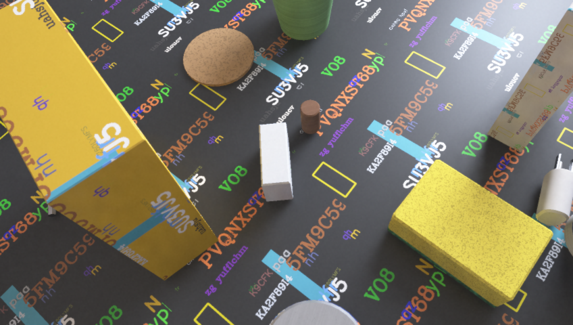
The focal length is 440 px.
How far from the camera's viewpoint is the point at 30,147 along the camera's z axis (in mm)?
258

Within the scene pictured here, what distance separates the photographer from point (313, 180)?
455 millimetres

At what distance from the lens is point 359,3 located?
0.560 m

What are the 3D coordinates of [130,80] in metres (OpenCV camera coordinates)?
(-0.189, -0.099, 0.532)

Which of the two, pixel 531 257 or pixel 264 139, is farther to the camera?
pixel 264 139

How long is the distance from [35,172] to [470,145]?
0.395 m

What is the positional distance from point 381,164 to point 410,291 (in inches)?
5.08

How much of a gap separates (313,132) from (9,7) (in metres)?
0.289

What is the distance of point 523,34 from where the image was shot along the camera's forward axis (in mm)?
518

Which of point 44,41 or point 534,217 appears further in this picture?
point 534,217

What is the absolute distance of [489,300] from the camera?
1.241 feet

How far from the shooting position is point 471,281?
1.228 feet

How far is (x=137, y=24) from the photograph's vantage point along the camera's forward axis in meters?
0.574

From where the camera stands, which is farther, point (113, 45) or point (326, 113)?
point (113, 45)

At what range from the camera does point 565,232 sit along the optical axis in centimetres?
40.9

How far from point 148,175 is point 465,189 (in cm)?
27.5

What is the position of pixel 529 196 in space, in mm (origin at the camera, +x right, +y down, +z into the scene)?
(237, 33, 429)

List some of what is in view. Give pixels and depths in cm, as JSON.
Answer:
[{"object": "plug", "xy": [556, 195], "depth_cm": 39.6}, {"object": "cylinder", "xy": [310, 116], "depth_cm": 44.8}, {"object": "box", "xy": [90, 145], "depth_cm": 25.5}, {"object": "coaster", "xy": [219, 57], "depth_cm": 53.3}]
